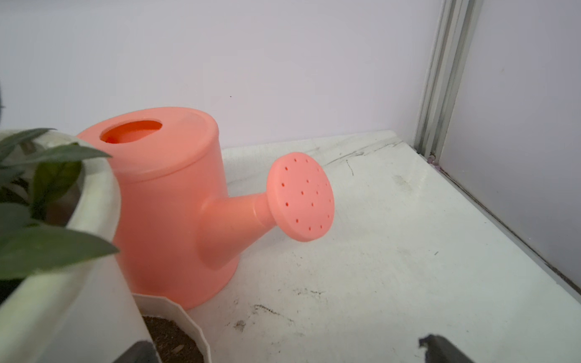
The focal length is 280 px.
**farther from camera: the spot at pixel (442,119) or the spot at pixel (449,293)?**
the spot at pixel (442,119)

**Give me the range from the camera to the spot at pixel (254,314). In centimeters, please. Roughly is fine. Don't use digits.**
twenty-two centimetres

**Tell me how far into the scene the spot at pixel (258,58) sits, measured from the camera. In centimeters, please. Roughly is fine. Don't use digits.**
thirty-seven centimetres

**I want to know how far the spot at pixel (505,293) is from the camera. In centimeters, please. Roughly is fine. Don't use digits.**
twenty-three centimetres

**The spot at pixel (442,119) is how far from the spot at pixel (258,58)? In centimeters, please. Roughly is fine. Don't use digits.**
twenty-eight centimetres

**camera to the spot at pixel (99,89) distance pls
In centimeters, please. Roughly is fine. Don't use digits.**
thirty-six centimetres

